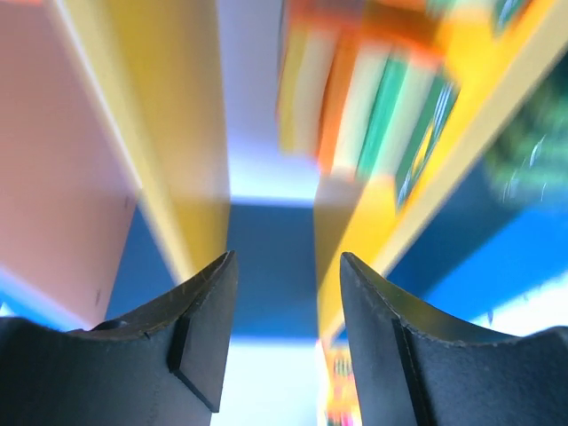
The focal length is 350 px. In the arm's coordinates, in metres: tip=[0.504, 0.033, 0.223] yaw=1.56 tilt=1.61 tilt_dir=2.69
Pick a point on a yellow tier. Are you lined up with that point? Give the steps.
Yellow tier: at (495, 70)
Spot straight below the gripper: (442, 272)
Gap right in the picture ≈ 0.082 m
Gap up in the picture ≈ 0.006 m
Picture right, in the arm's axes = (cos(yaw), sin(yaw)) = (cos(1.56), sin(1.56)) = (0.011, 1.000)
Picture up, in the arm's axes = (-sin(yaw), cos(yaw)) = (-1.000, 0.011)
Move = gap right × picture right + gap up × picture up = 0.082 × (0.011, 1.000) + 0.006 × (-1.000, 0.011) = (-0.005, 0.082) m
Target = tip + move = (0.504, 0.033) + (-0.005, 0.082) = (0.499, 0.115) m
Length of the move = √((-0.005)² + 0.082²) = 0.082 m
Lined up (within 0.02 m)? 0.082 ≥ 0.02, so no
